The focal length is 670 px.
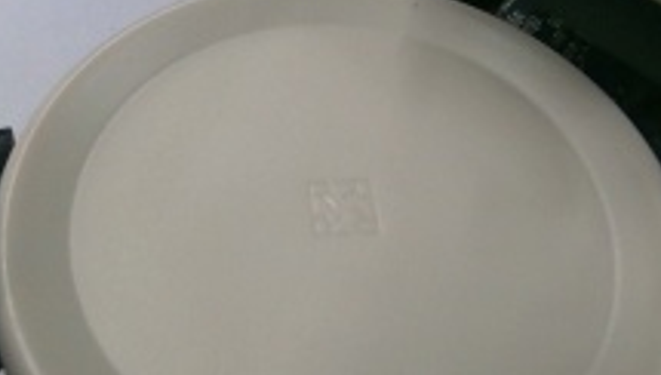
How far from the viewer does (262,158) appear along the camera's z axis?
8.1 centimetres

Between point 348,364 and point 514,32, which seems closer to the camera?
point 348,364

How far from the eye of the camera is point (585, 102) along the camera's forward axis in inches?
3.53

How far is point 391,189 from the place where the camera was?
3.16 inches

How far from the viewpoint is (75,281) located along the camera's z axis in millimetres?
69

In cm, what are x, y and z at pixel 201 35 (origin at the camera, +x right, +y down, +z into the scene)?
(-1.7, -2.0, 9.0)

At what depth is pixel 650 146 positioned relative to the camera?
91mm

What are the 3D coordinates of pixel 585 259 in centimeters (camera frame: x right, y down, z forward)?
(2.9, 0.8, 7.8)

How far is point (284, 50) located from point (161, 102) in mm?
18

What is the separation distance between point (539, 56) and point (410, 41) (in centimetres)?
1.8

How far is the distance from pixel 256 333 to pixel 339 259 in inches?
0.50

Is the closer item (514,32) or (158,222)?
(158,222)

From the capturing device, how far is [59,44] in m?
0.31

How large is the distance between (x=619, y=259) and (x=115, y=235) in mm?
57

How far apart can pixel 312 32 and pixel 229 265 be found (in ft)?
0.12

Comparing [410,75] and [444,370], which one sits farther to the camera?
[410,75]

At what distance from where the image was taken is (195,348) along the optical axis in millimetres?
67

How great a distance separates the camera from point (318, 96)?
0.284 feet

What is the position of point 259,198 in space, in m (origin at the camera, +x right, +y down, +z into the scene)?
(-0.008, 0.001, 0.078)

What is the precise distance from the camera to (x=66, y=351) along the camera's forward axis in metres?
0.06
